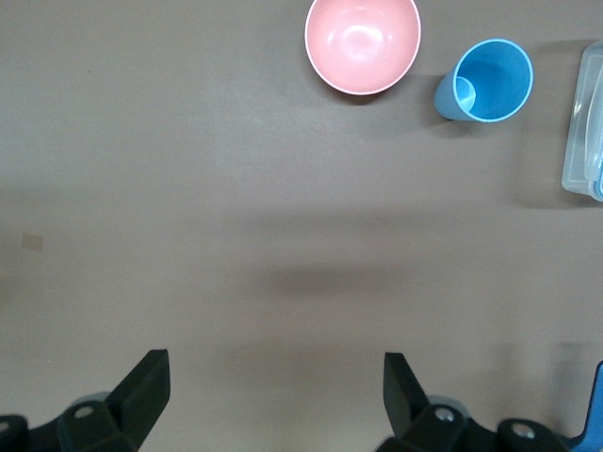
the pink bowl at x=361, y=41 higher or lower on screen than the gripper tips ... higher
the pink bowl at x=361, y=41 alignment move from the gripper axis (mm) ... right: 87, up: 259
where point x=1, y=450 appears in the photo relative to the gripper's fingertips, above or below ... below
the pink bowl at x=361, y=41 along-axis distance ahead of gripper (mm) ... 326
